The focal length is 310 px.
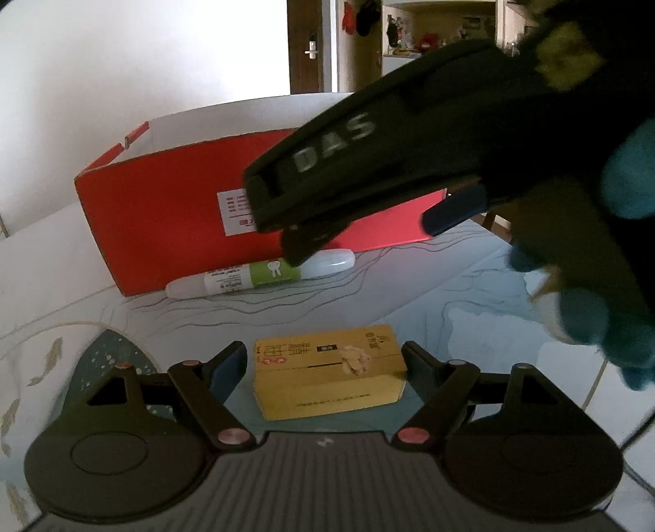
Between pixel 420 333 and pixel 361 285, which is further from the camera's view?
pixel 361 285

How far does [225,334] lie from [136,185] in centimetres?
10.8

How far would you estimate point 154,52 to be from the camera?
70.3cm

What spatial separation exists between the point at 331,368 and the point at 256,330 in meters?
0.078

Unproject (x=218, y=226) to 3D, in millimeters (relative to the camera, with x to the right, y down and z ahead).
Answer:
(-69, -30, 192)

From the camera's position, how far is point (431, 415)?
0.214 ft

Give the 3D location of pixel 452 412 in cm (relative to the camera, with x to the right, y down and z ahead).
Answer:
(3.2, 3.5, 6.5)

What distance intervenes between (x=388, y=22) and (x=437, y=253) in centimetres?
237.8

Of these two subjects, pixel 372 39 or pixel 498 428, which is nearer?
pixel 498 428

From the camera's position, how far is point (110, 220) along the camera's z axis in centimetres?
16.4

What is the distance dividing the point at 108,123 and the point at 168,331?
3.302ft

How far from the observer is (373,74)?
240.1cm

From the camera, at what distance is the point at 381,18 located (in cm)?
166.5

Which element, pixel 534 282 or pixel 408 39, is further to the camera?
pixel 408 39

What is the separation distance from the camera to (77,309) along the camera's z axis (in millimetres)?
195

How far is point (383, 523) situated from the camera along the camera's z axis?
3.3cm

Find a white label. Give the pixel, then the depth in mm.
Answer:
[234, 213], 189 mm

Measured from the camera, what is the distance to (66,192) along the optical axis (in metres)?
0.777
